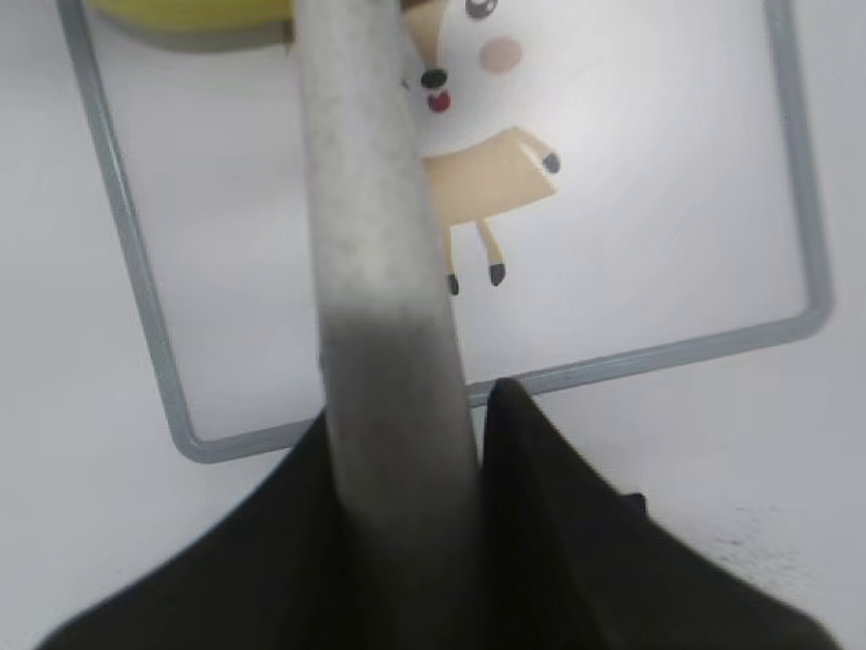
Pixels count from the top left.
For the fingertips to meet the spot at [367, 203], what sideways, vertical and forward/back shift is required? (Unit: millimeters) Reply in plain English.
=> 8 mm to the left, 49 mm up and 17 mm back, gripper frame.
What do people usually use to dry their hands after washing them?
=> A towel
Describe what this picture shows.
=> Black gripper fingers hold a long, blurry grey object over a white board with a grey border and a cartoon deer, with part of something yellow at the top left.
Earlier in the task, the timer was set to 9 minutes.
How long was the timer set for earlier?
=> 9 minutes
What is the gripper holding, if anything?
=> A long grey object
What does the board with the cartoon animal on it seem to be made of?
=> It seems to be made of plastic.
